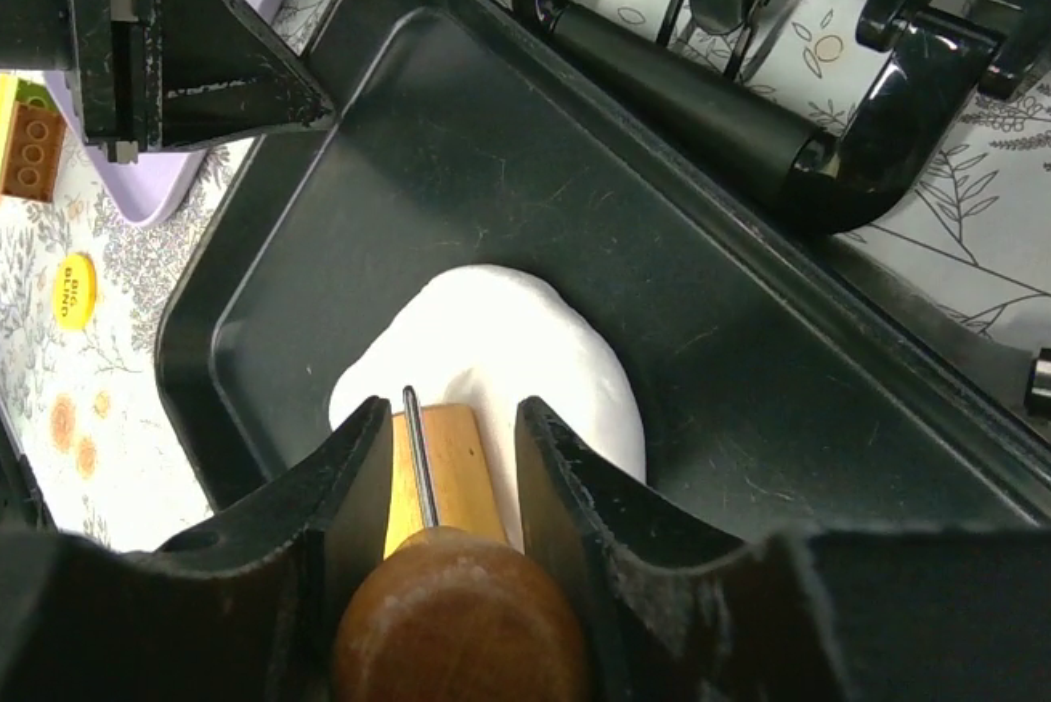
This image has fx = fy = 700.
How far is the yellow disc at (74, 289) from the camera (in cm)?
45.4
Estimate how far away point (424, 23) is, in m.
0.282
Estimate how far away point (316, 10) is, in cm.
32.6
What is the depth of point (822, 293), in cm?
16.9
